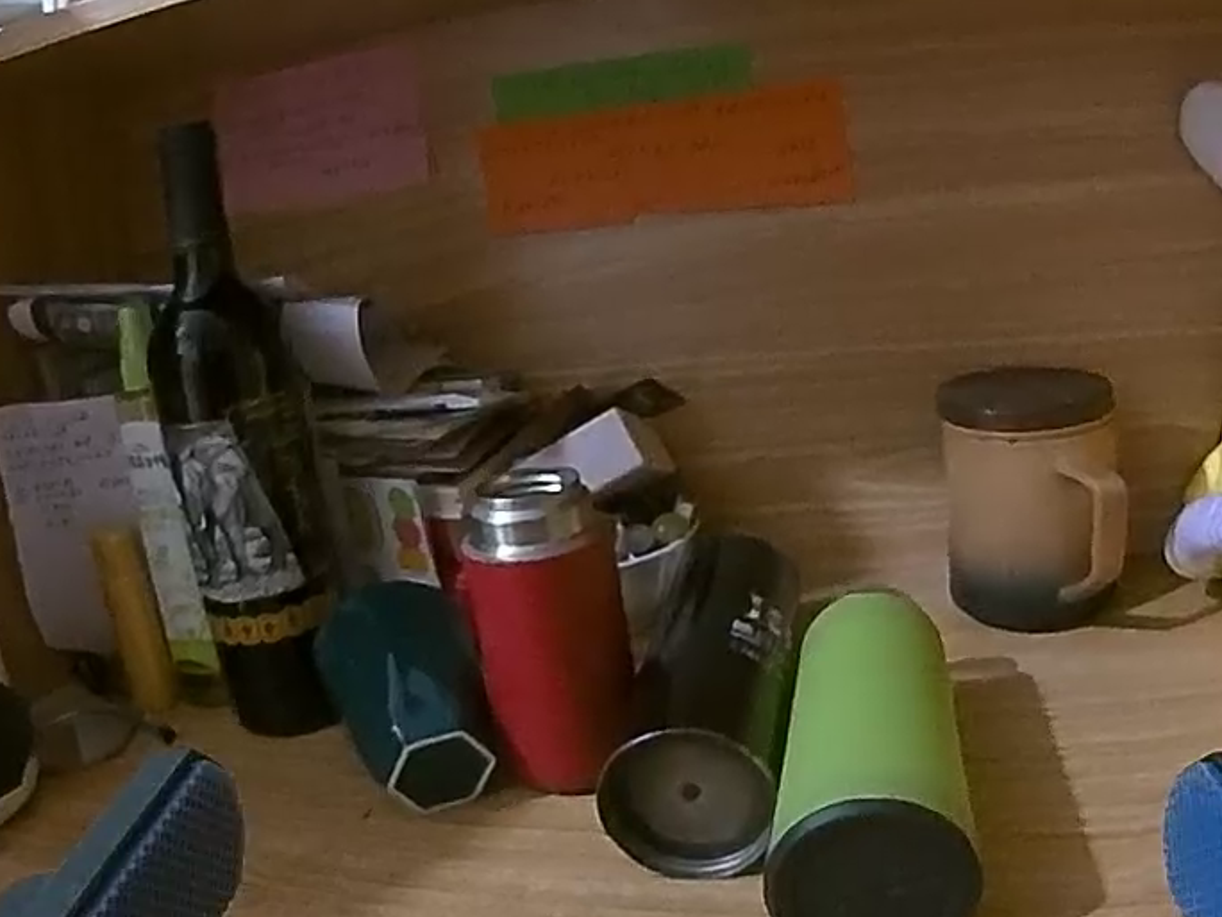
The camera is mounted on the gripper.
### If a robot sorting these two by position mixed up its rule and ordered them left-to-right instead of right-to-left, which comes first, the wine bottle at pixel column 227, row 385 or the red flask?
The wine bottle

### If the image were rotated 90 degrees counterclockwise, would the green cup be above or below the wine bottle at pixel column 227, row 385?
Above

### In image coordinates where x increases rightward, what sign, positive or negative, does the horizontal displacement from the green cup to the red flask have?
Negative

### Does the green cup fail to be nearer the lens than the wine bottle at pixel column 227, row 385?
No

